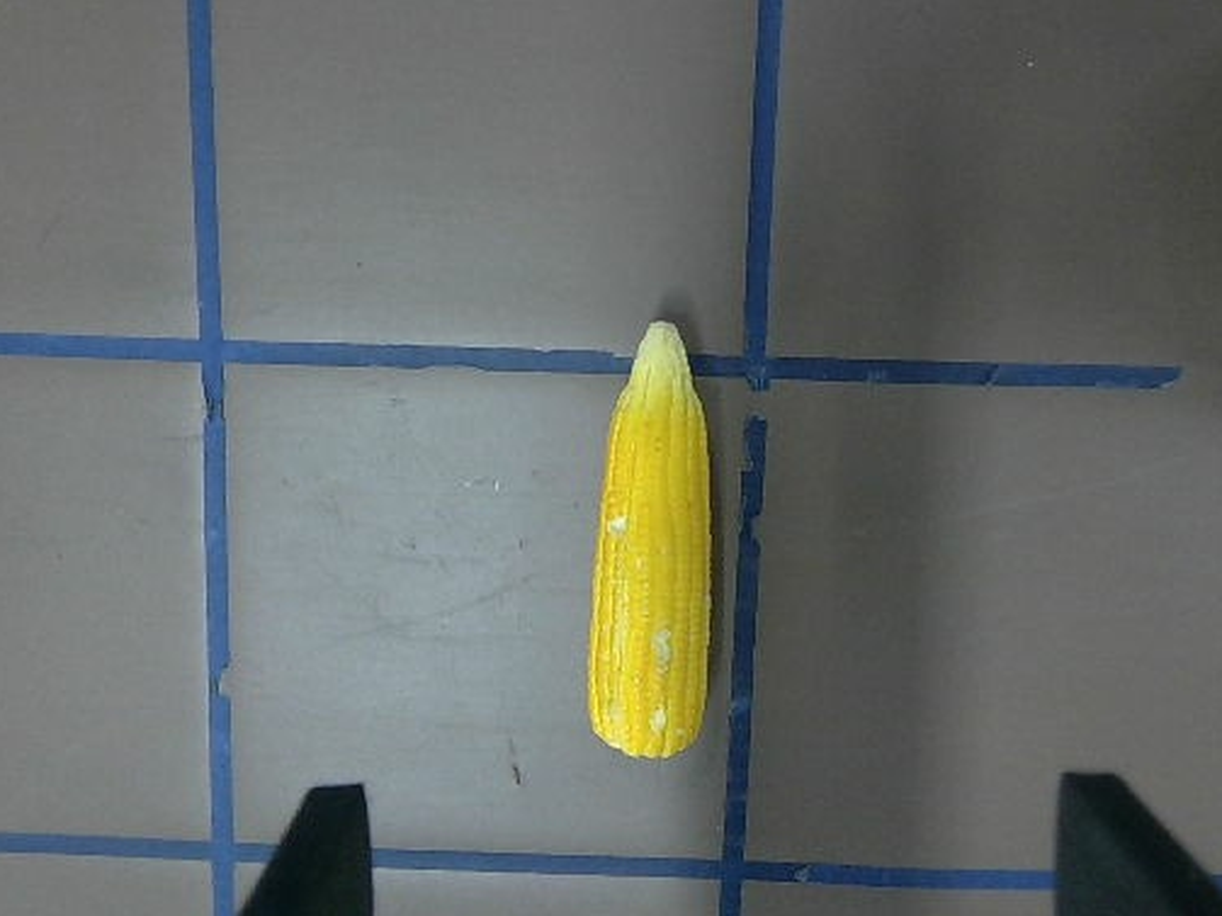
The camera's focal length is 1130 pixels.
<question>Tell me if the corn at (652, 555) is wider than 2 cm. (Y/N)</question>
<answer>Y</answer>
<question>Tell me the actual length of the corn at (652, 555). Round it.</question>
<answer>18 cm</answer>
